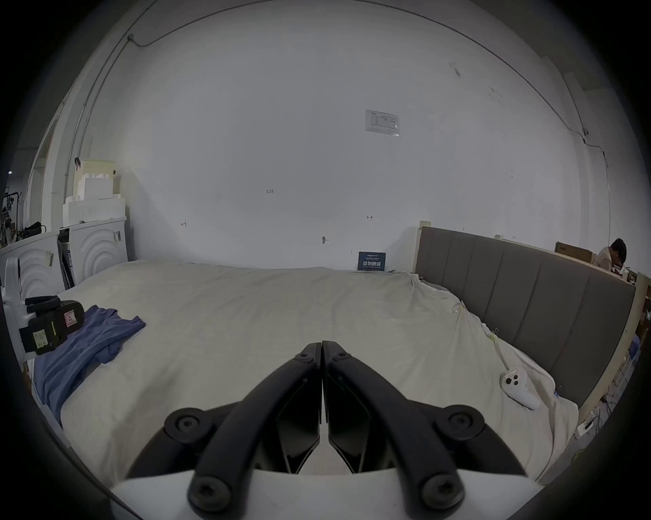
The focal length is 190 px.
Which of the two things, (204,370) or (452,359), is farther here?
(452,359)

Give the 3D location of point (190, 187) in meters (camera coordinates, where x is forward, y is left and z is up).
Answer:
(1.039, 0.915, 0.498)

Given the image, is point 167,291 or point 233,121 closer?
point 167,291

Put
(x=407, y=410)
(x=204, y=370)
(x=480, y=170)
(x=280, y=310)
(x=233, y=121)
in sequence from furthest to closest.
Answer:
(x=480, y=170), (x=233, y=121), (x=280, y=310), (x=204, y=370), (x=407, y=410)

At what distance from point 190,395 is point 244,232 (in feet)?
3.32

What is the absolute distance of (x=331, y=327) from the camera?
21.49 inches

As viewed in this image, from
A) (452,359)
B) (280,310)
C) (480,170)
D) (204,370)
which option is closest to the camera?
(204,370)

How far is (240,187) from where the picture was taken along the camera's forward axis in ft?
3.49

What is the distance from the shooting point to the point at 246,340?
0.45 metres

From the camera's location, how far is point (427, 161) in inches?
41.59

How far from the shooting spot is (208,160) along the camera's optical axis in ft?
3.30

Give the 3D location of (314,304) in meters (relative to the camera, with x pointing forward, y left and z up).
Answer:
(0.683, 0.042, -0.157)

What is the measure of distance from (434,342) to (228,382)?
1.705 feet

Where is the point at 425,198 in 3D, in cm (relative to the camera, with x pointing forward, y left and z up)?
(111.7, -65.1, 40.5)

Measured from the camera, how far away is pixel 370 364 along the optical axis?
0.40 m

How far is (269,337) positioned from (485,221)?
1.65 m

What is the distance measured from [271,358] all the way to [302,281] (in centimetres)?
52.7

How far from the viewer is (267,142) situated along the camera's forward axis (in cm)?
100.4

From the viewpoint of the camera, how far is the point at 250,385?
12.42 inches

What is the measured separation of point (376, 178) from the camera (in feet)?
3.55

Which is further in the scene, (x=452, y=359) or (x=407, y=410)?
(x=452, y=359)

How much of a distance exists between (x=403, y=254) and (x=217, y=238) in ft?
4.00

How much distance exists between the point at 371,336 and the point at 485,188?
149.2 cm
